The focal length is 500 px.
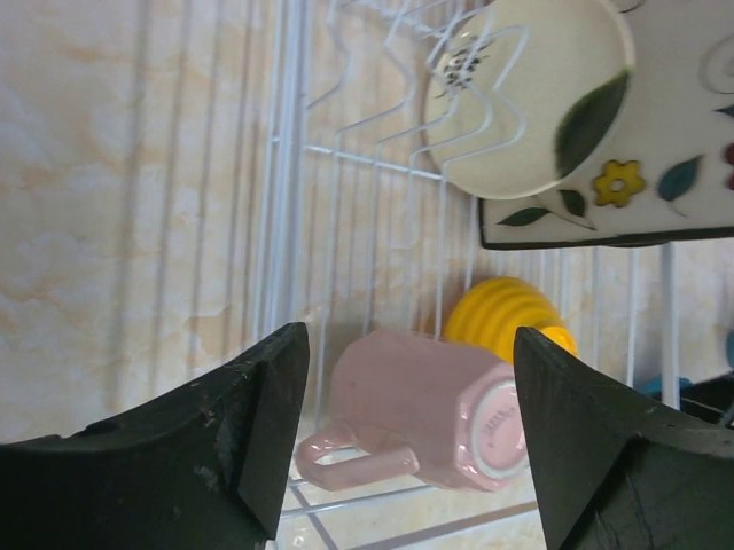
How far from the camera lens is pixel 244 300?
0.32 meters

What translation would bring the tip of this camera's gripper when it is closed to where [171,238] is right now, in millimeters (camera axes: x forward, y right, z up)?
(148, -125, 40)

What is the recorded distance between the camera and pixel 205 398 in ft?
0.30

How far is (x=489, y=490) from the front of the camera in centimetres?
23.4

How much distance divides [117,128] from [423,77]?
0.23 m

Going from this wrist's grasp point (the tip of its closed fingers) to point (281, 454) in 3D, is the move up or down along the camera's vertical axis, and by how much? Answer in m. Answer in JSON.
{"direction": "down", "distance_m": 0.024}

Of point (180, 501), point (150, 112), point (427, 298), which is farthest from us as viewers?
point (427, 298)

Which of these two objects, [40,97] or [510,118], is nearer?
[40,97]

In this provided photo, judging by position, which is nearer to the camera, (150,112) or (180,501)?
(180,501)

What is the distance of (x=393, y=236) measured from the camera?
371mm

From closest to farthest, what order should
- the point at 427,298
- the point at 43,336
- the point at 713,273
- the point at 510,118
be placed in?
1. the point at 43,336
2. the point at 510,118
3. the point at 427,298
4. the point at 713,273

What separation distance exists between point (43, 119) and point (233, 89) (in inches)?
4.07

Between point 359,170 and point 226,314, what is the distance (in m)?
0.14

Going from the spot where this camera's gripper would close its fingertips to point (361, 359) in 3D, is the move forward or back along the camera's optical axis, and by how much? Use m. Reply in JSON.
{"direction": "forward", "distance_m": 0.144}

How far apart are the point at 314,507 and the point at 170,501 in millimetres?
293

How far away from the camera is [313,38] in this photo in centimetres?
34.6

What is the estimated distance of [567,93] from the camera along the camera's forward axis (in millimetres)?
308

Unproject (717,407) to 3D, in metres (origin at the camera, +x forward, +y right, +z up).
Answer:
(0.416, 0.314, -0.119)

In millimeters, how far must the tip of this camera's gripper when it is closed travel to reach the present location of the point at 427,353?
119

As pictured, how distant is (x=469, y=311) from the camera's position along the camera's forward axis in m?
0.36

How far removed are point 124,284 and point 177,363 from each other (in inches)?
2.10

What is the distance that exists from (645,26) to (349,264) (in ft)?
0.83

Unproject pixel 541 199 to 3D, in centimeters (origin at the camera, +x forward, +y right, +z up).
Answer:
(34.7, 12.6, 5.4)

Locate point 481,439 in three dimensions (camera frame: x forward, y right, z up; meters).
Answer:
(0.227, 0.053, -0.077)

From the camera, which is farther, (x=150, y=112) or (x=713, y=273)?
(x=713, y=273)

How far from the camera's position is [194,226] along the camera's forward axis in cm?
30.3

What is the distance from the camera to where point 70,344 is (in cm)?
27.1
